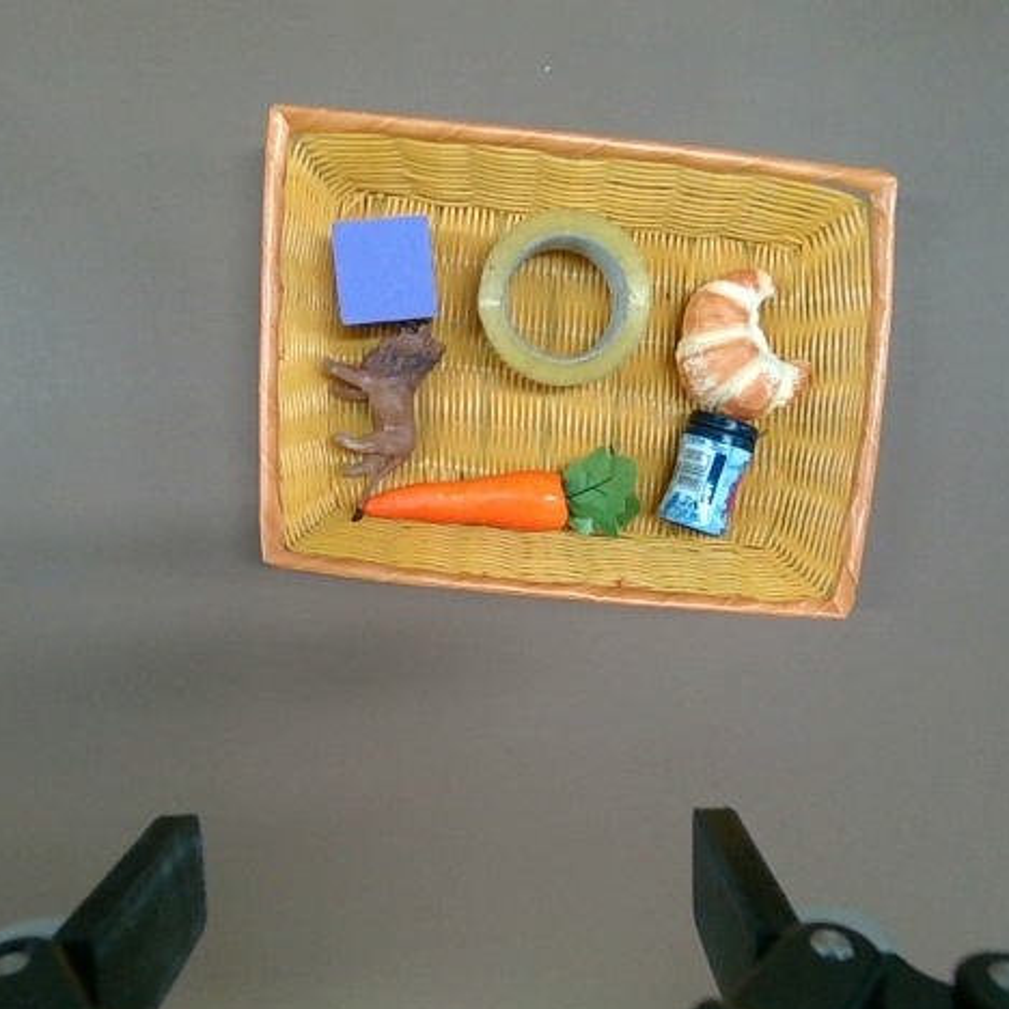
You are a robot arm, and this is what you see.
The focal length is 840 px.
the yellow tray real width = 395 mm
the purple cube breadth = 58 mm
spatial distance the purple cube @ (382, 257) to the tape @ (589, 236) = 131 mm
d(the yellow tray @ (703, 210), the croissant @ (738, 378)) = 114 mm
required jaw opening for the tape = 109 mm
